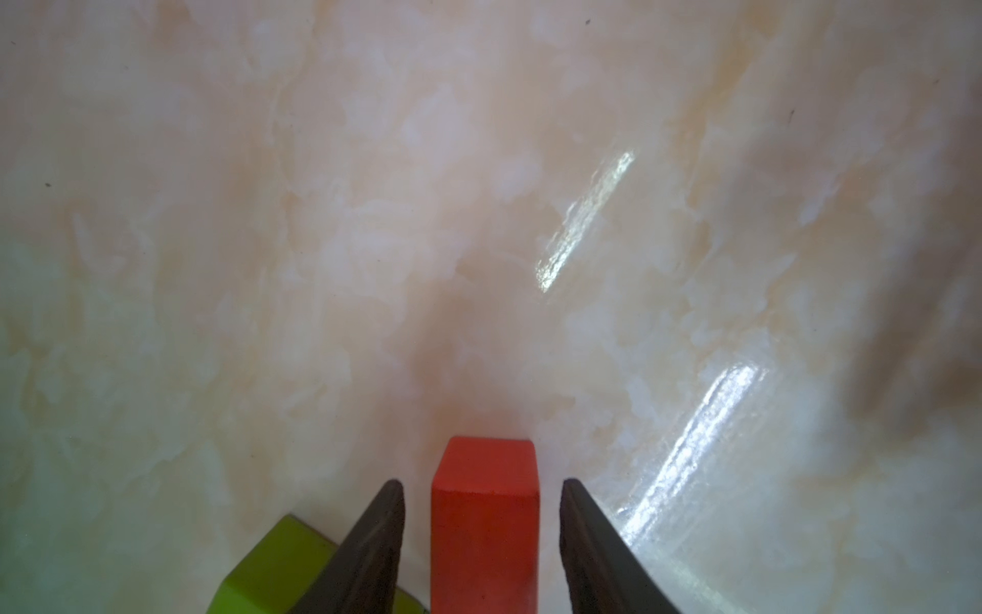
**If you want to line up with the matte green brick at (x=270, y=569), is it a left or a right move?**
left

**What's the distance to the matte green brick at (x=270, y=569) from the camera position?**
0.11 m

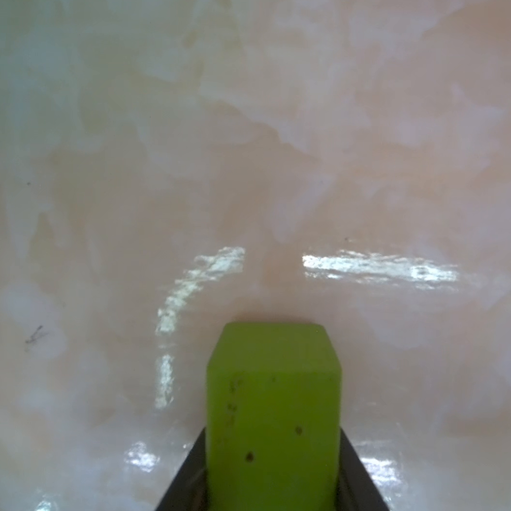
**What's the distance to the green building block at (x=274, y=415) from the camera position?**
0.07 m

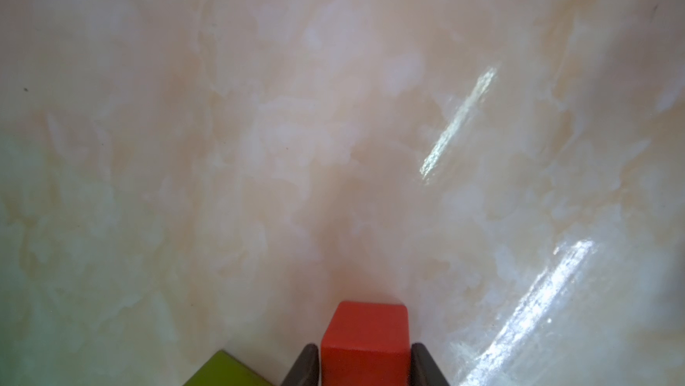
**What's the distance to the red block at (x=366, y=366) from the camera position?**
0.08 m

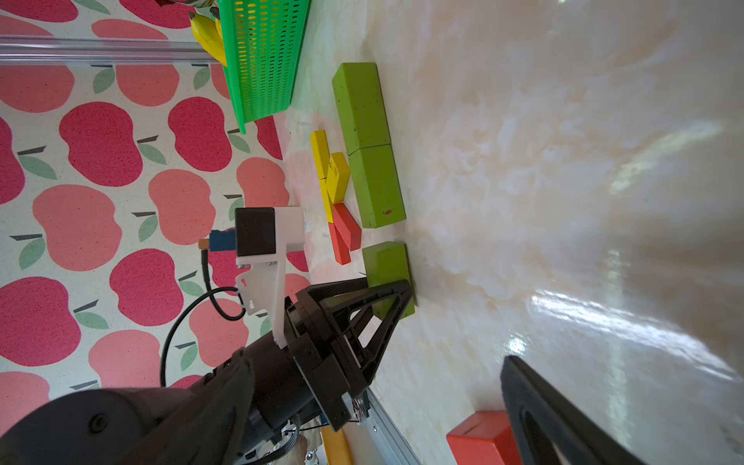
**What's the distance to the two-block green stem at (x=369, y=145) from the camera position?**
0.21 m

